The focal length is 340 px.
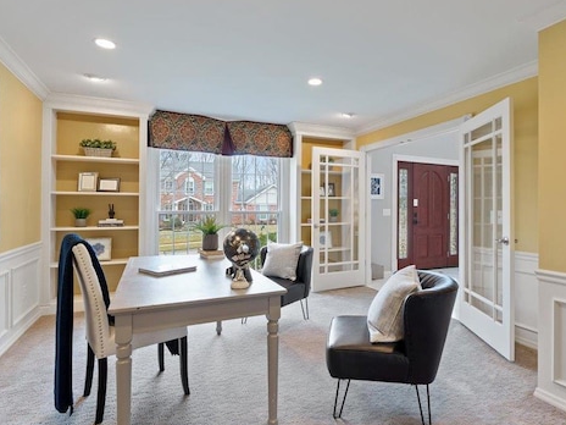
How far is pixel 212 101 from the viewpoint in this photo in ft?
13.1

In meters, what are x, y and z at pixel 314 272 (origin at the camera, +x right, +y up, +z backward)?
(0.46, -0.85, -4.80)

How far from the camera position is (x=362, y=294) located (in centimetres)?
459

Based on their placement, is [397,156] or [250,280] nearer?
[250,280]

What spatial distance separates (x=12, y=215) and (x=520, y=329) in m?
4.57

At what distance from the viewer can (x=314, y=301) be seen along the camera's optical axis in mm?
4348

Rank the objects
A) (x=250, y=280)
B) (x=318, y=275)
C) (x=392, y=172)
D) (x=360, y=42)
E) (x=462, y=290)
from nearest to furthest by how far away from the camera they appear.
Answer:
(x=250, y=280) → (x=360, y=42) → (x=462, y=290) → (x=318, y=275) → (x=392, y=172)

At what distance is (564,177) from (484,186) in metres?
1.00

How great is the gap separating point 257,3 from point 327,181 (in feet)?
10.0

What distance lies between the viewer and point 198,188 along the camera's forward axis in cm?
476

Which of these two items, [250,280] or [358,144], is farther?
[358,144]

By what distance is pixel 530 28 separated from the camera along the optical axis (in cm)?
211

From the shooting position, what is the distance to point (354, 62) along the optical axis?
2800mm

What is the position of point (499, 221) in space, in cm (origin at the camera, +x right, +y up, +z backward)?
(180, -8, -269)

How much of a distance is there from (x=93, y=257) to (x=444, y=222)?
6.25m

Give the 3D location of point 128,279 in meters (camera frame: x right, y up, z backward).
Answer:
(-0.91, -0.40, -2.13)

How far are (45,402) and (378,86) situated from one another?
3588 millimetres

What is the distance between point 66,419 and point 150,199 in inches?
109

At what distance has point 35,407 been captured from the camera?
86.5 inches

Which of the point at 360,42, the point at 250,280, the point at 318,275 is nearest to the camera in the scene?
the point at 250,280

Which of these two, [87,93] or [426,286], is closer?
[426,286]

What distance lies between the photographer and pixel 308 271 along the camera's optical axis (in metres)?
3.45

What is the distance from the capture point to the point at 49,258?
3928mm
